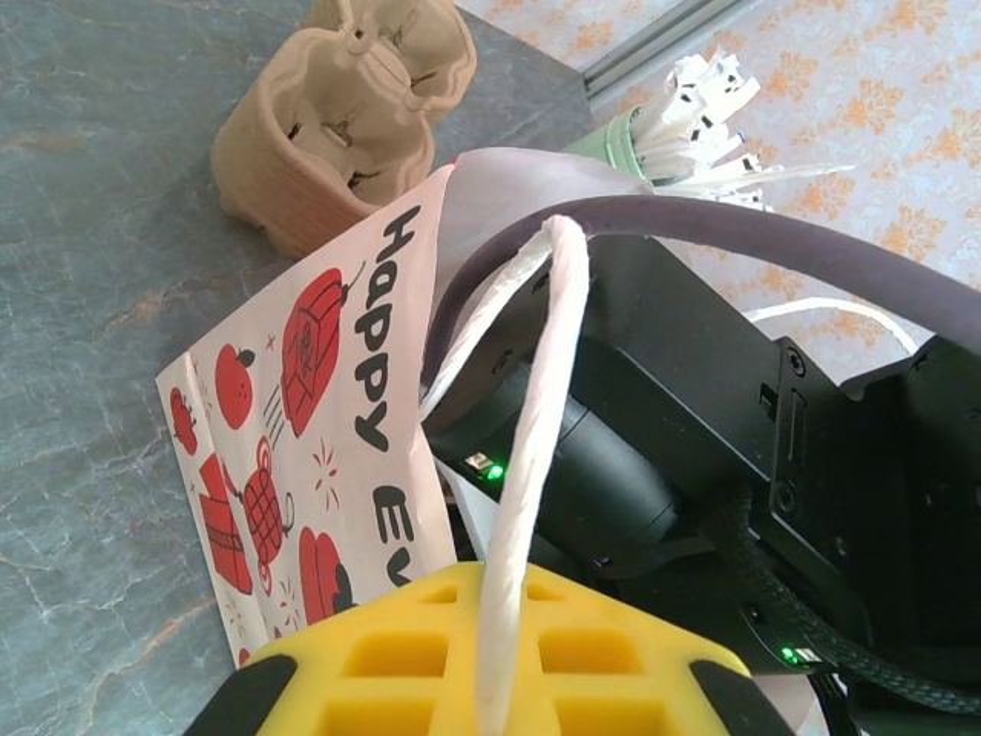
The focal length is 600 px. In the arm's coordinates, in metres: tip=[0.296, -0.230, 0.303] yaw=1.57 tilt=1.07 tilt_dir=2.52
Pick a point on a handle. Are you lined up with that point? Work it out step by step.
Handle: pixel (537, 399)
Going straight down, the gripper lands at: (53, 590)
Gap right in the image ~ -0.014 m, ignoring height (the point only appears right of the landing spot because of the viewpoint)
Gap up in the image ~ 0.023 m
Image right, in the arm's axes = (cos(yaw), sin(yaw)) = (cos(1.57), sin(1.57)) = (0.001, 1.000)
Image up, in the arm's axes = (-sin(yaw), cos(yaw)) = (-1.000, 0.001)
Move = gap right * image right + gap up * image up = -0.014 * (0.001, 1.000) + 0.023 * (-1.000, 0.001) = (-0.023, -0.014) m
New position = tip + move = (0.296, -0.230) + (-0.023, -0.014) = (0.273, -0.244) m
Distance to move = sqrt((-0.023)**2 + (-0.014)**2) = 0.027 m
Lined up (within 0.02 m)? 0.027 >= 0.02, so no
